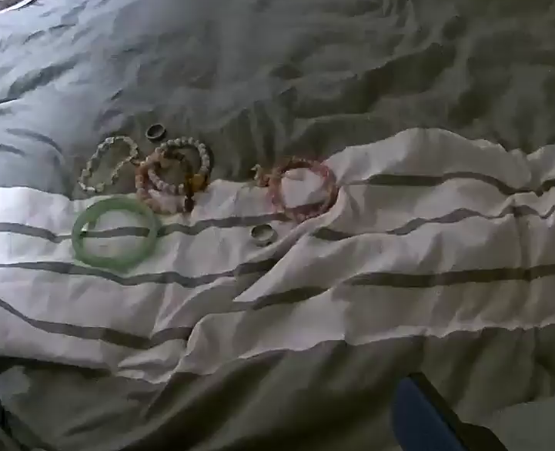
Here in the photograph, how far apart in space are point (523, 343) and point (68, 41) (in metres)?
0.627

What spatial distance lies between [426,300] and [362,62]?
306mm

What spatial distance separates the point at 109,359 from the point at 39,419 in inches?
2.74

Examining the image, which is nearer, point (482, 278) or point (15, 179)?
point (482, 278)

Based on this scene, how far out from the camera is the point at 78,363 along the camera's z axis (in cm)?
30.4

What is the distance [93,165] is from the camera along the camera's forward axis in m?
0.439

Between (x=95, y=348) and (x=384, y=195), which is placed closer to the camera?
(x=95, y=348)

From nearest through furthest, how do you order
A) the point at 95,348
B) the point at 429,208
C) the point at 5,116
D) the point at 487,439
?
the point at 487,439, the point at 95,348, the point at 429,208, the point at 5,116

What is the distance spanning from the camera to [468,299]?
1.095ft

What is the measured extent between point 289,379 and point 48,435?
0.159 m

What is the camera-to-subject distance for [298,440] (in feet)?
0.894

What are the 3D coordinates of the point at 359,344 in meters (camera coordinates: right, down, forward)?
(0.056, 0.078, 0.308)

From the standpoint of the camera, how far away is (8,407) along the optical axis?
256 mm

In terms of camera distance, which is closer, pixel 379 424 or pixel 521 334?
pixel 379 424

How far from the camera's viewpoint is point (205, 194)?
0.418 m

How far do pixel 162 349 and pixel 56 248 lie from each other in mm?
141

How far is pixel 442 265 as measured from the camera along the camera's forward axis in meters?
0.341

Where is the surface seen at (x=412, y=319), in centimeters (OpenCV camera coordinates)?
(9.7, 6.4, 32.4)

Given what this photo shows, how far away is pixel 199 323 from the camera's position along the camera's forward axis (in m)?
0.332

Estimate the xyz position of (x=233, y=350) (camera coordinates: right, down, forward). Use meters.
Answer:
(-0.029, 0.086, 0.320)

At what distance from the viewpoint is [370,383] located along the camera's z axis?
0.956ft

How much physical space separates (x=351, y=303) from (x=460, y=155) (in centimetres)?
18.0

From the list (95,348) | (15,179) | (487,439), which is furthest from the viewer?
(15,179)
